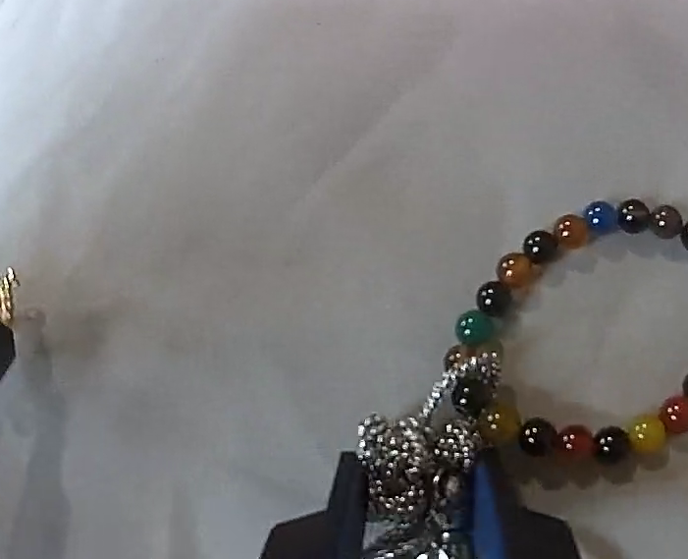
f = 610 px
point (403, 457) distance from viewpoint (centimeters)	12
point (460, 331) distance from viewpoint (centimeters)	13
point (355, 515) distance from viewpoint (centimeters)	10
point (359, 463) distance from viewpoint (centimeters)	12
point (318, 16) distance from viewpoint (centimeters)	18
